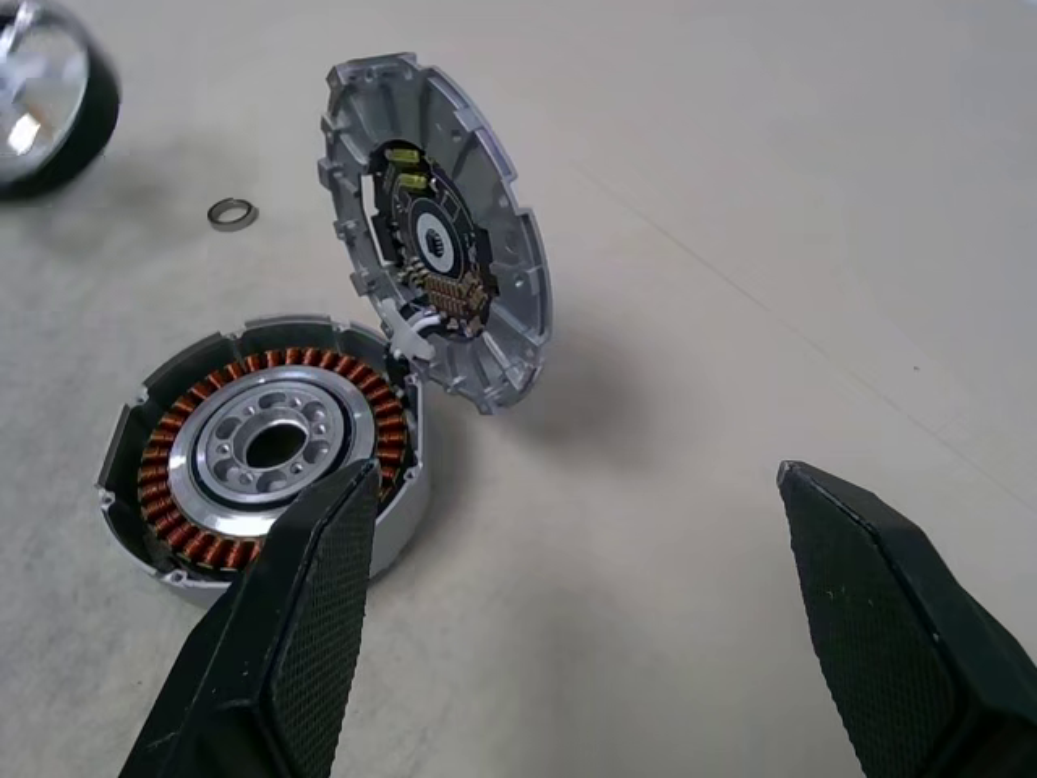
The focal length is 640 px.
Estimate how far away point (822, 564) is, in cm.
8.9
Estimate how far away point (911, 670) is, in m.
0.068
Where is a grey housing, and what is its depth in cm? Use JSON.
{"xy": [386, 98], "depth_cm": 14.3}
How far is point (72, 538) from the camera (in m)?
0.185
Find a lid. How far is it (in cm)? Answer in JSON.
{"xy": [444, 250], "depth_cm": 16.3}
